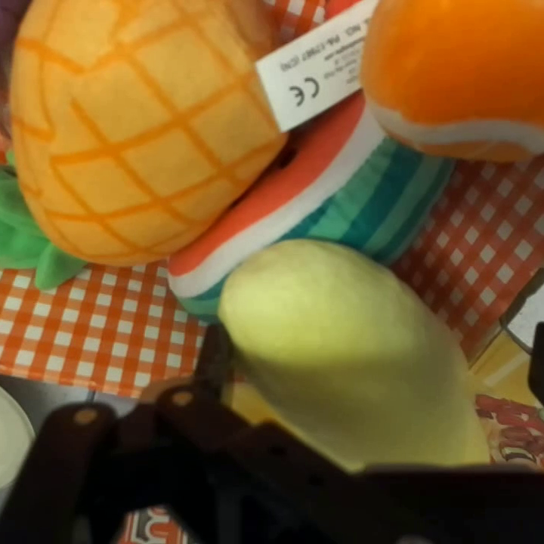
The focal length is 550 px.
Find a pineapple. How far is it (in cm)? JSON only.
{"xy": [140, 136], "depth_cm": 14.0}
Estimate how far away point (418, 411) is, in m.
0.146
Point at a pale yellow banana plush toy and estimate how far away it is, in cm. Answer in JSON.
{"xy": [344, 333], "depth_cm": 13.6}
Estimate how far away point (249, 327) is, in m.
0.140
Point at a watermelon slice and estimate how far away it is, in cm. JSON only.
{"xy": [314, 204], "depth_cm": 14.9}
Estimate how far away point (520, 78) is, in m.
0.102
